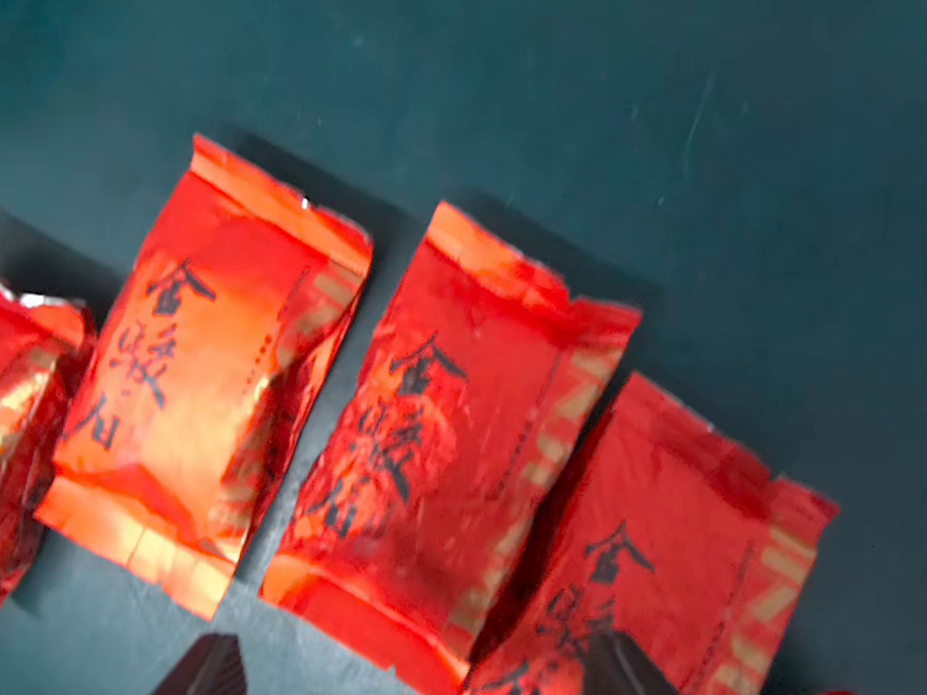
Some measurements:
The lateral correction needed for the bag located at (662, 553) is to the right.
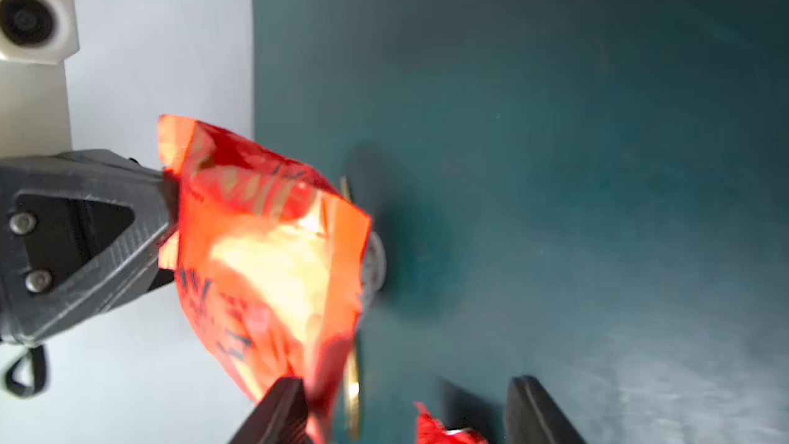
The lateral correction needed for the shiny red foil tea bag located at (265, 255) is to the left.
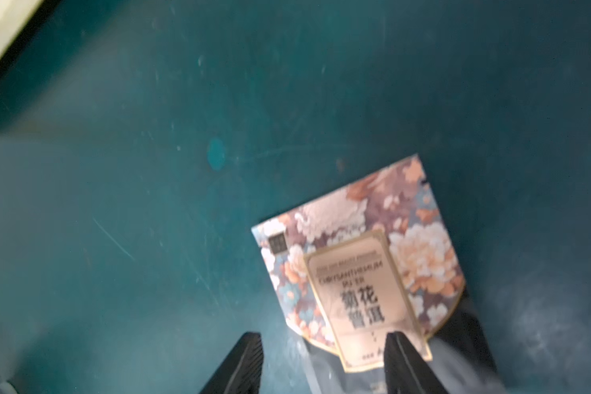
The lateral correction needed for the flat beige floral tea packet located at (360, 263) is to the right.
